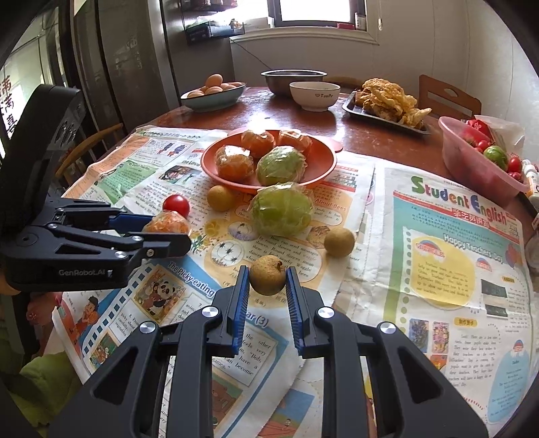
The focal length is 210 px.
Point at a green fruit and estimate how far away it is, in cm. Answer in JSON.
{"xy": [283, 164], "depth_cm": 18.6}
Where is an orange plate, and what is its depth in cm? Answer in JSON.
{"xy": [320, 160], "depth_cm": 23.1}
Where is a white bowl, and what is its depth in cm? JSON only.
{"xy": [315, 96], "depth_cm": 35.9}
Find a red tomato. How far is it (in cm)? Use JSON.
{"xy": [175, 202], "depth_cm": 18.6}
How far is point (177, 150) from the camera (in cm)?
31.5
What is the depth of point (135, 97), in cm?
76.9
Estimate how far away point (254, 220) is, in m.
0.16
